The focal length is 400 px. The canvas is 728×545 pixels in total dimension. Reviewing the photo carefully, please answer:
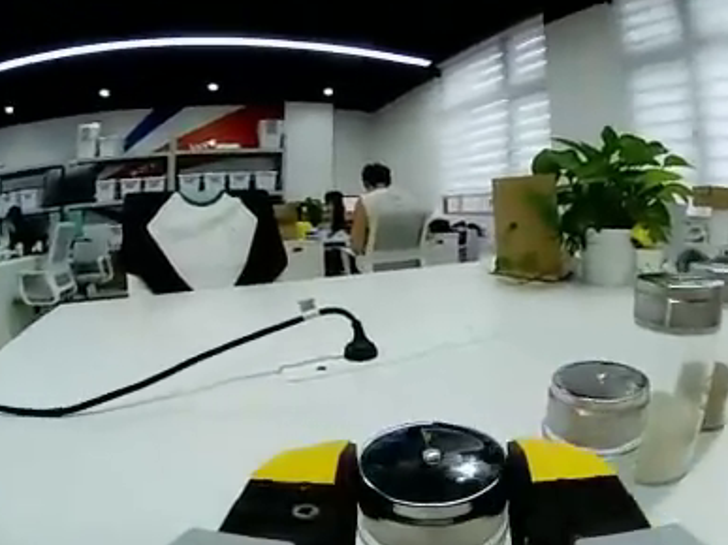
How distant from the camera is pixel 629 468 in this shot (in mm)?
122

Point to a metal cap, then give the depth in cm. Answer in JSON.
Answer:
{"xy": [676, 307], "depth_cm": 14.8}

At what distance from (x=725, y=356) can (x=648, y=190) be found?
26.24 inches

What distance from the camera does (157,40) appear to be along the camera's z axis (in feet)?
9.00

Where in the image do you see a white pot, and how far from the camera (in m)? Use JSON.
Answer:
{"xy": [608, 258], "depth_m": 0.723}

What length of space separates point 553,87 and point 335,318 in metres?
2.94

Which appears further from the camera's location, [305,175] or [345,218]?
[305,175]

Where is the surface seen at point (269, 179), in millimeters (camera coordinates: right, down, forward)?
(-1214, -1156, 4823)

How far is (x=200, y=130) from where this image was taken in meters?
4.62

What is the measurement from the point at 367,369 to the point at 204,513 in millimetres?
240

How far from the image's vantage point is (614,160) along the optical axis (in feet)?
2.42

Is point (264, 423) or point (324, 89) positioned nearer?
point (264, 423)

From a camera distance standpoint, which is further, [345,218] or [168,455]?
[345,218]

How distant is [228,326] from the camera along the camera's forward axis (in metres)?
0.58

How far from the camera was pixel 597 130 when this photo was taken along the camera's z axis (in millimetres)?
2302

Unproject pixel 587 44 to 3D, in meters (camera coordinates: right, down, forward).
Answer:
(1.579, -1.726, 2.228)

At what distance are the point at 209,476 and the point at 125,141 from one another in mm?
5377

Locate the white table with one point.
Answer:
[123,482]

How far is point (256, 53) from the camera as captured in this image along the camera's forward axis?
405.9 centimetres

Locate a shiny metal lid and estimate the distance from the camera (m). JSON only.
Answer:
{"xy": [431, 467], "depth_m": 0.095}

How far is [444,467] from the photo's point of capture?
0.09 m
